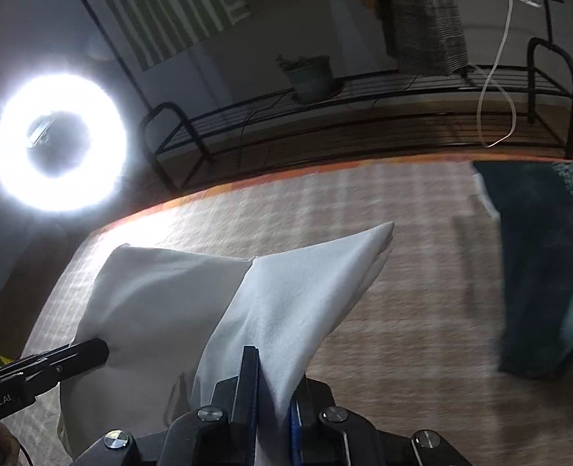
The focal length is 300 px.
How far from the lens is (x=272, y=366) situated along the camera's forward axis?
10.3 centimetres

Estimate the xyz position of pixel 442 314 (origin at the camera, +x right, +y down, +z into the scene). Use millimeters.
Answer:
(134, 65, 226)

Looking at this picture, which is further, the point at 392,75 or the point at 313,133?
the point at 313,133

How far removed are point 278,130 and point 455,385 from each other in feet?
4.223

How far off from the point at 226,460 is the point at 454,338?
0.215 meters

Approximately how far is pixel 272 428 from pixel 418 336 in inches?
7.05

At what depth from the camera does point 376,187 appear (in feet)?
1.197

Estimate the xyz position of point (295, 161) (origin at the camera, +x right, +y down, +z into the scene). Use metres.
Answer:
(0.034, -0.266, 1.099)

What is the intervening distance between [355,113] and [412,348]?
117.4 cm

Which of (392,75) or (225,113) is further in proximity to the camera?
(225,113)

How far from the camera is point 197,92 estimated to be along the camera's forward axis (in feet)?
4.525

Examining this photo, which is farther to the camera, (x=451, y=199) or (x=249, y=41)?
(x=249, y=41)

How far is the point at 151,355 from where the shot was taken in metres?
0.167

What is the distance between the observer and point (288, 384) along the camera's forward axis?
0.298 feet

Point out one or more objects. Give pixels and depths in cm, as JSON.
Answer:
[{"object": "potted plant", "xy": [311, 74], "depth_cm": 83.2}]

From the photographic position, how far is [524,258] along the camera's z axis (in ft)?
0.620

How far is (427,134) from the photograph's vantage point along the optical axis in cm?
97.9

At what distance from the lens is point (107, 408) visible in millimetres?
144
